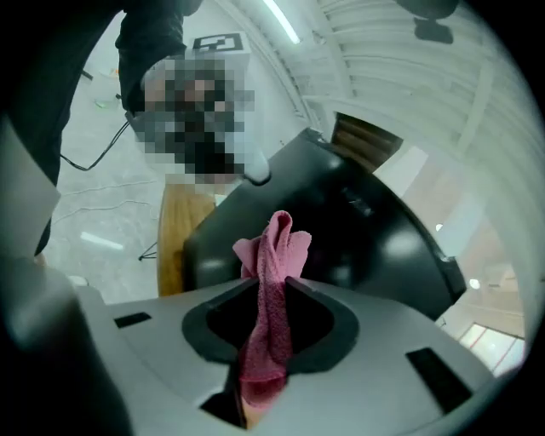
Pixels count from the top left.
When you look at this photo, can you tell me which of the two, pixel (305, 115) or pixel (156, 177), is positioned farther away from the camera that took it? Answer in a sentence.
=> For pixel (305, 115) versus pixel (156, 177), the deeper object is pixel (305, 115).
When you look at this photo, can you tell me which of the two, pixel (287, 318) or pixel (169, 217), is positioned farther away from the camera that took it? Answer in a sentence.
=> For pixel (287, 318) versus pixel (169, 217), the deeper object is pixel (169, 217).
When you look at this photo, can you tell me which of the two, the cloth located at (271, 256) or pixel (381, 150), is positioned farther away from the camera that took it? Answer in a sentence.
=> For the cloth located at (271, 256) versus pixel (381, 150), the deeper object is pixel (381, 150).
When you look at this photo, can you tell me which of the two, pixel (331, 170) or pixel (324, 109), is positioned farther away from the camera that took it? Answer in a sentence.
=> For pixel (331, 170) versus pixel (324, 109), the deeper object is pixel (324, 109).
What is the Euclidean distance between pixel (381, 150) and the cloth located at (271, 256)? Use inches. Answer in a sentence.
=> From pixel (381, 150) to the cloth located at (271, 256) it is 99.7 inches.
distance from pixel (305, 115) to pixel (287, 318)? Use inches. Answer in a sentence.
=> The distance separating pixel (305, 115) and pixel (287, 318) is roughly 144.9 inches.
